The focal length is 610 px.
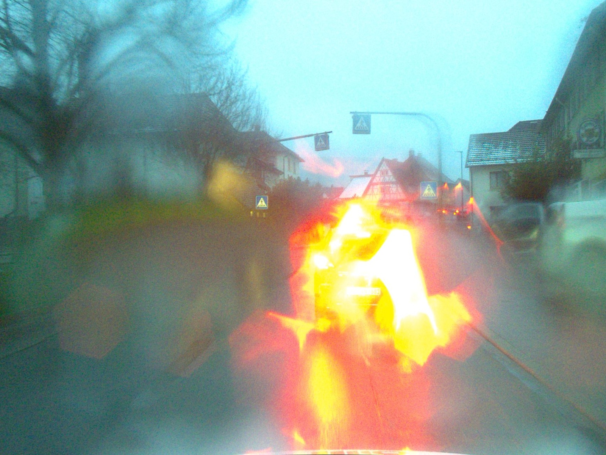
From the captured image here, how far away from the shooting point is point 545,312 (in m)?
10.0

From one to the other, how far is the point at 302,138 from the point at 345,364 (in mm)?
26809

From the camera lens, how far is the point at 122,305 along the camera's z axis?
1140 centimetres

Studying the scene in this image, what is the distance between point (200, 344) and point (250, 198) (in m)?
29.2

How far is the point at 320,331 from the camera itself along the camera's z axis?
30.2 ft

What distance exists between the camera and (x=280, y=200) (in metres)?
44.4

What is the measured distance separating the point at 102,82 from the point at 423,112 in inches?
684

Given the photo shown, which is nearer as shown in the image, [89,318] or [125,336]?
[125,336]

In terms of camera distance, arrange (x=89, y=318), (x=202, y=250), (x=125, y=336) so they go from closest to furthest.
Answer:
(x=125, y=336) → (x=89, y=318) → (x=202, y=250)

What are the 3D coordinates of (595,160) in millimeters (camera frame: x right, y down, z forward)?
(11672, -2530, 23948)

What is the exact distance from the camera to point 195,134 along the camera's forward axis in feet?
95.4

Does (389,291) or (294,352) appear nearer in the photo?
(294,352)

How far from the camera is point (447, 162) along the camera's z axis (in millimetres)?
26846

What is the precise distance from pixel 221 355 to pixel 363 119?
21428 millimetres

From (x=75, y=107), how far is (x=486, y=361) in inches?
375

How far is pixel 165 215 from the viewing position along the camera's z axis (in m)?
41.0

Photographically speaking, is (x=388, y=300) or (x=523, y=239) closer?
(x=388, y=300)

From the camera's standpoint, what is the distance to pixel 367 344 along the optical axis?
9.25m

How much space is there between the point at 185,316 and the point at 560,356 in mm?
5774

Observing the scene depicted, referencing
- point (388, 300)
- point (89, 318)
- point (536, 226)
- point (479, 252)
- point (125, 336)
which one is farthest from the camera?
point (479, 252)

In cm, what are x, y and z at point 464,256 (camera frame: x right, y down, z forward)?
(698, 119, 2614)

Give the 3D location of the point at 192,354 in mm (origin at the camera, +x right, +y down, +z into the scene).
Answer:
(-1276, 1395, 7129)

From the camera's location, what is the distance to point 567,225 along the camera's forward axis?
11.1 m
